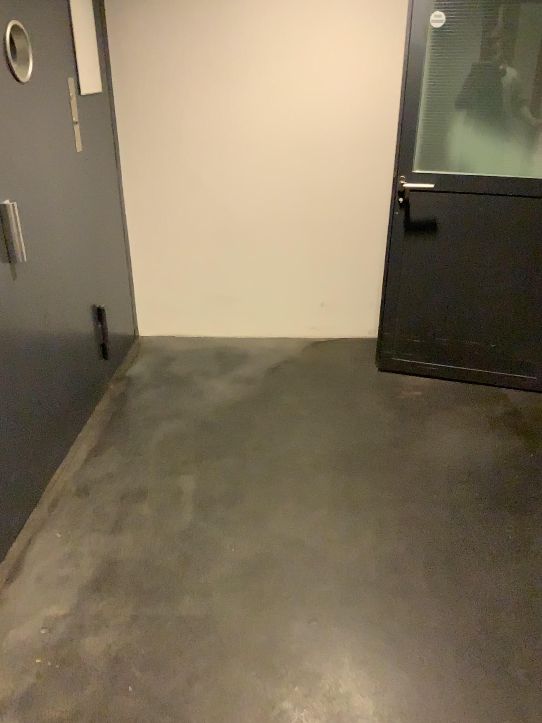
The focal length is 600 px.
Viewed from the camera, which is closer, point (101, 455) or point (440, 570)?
point (440, 570)

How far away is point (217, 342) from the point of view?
3.67m

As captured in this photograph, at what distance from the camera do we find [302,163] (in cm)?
328

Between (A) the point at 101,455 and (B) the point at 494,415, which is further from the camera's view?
(B) the point at 494,415

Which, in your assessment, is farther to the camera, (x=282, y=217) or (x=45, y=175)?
(x=282, y=217)

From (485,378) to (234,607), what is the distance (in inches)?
73.1

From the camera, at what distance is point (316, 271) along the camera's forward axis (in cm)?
354

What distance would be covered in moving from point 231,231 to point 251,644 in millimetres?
2307

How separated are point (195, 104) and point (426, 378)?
1.88 meters

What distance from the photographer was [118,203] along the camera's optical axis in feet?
11.0

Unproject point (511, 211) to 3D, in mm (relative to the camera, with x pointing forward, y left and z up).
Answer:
(2744, -1098, 645)

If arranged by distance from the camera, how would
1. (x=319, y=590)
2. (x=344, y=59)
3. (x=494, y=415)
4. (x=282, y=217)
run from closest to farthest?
(x=319, y=590) → (x=494, y=415) → (x=344, y=59) → (x=282, y=217)

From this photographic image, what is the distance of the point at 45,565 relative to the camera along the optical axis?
201 cm

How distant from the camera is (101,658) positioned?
1.70 meters

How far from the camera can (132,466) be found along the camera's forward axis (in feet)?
8.27

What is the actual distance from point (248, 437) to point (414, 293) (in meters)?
1.13

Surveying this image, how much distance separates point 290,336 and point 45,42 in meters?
2.03

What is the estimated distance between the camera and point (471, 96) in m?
2.61

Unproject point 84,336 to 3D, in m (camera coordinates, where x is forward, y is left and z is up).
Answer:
(2.76, 0.85, 0.08)

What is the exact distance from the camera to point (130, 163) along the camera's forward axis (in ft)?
10.8

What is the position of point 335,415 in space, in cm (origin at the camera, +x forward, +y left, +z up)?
(288, -32, -29)

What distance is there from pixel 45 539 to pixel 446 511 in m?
1.45

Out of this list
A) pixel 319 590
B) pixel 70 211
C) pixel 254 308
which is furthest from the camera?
pixel 254 308
